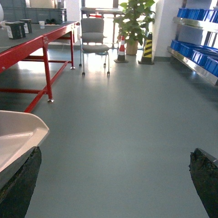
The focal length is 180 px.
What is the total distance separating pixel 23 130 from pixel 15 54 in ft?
4.150

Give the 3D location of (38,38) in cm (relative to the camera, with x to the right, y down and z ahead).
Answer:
(-69.5, -69.3, 176.0)

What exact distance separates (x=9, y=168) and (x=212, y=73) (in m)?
2.889

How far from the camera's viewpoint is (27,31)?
2040mm

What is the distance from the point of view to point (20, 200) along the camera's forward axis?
0.075 meters

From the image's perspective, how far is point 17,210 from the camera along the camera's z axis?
74mm

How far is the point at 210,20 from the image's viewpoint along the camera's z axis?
2704mm

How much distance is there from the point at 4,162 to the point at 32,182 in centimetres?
18.0

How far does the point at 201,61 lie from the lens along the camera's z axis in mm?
2847

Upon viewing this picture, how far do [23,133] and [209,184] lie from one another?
27.4 centimetres

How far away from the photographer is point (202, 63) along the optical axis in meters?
2.835

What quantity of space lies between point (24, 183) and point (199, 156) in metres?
0.084

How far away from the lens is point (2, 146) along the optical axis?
26.2 cm

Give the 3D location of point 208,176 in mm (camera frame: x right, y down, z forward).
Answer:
(46, 31, 85)

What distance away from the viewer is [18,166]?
77 millimetres

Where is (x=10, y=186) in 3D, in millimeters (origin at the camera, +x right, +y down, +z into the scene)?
(-38, 30, 68)

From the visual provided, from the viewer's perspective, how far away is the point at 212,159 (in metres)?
0.088

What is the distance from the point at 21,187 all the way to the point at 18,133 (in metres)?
0.237

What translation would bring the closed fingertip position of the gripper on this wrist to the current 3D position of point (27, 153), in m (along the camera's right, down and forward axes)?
(-0.044, -0.003, -0.014)
